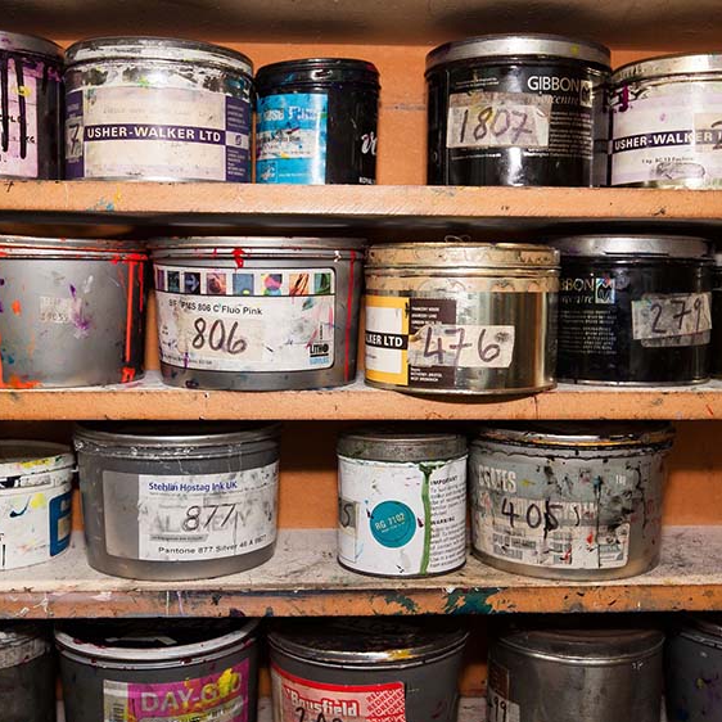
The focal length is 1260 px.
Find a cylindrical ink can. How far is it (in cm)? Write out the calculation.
Location: (257, 311)
Opposite edges: (159, 308), (357, 314)
Apparent span = sqrt((357 - 159)**2 + (314 - 308)**2) = 198 px
True span ~ 13.8 cm
Distance = focal length * true span / apparent span = 1260 * 13.8 / 198 = 87.8 cm
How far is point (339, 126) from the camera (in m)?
0.906
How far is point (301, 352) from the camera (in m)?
0.884
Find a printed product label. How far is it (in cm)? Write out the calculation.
Location: (157, 134)
Opposite edges: (66, 129), (249, 139)
Apparent span = sqrt((249 - 66)**2 + (139 - 129)**2) = 183 px
True span ~ 12.6 cm
Distance = focal length * true span / apparent span = 1260 * 12.6 / 183 = 86.8 cm
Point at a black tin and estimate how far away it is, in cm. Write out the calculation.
Location: (518, 112)
Opposite edges: (428, 114), (607, 109)
Apparent span = sqrt((607 - 428)**2 + (114 - 109)**2) = 179 px
True span ~ 12.6 cm
Distance = focal length * true span / apparent span = 1260 * 12.6 / 179 = 88.7 cm
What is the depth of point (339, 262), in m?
0.897
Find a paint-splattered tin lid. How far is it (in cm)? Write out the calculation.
Location: (368, 641)
Opposite edges: (270, 641), (465, 641)
Apparent span = 465 - 270 = 195 px
True span ~ 14.6 cm
Distance = focal length * true span / apparent span = 1260 * 14.6 / 195 = 94.3 cm
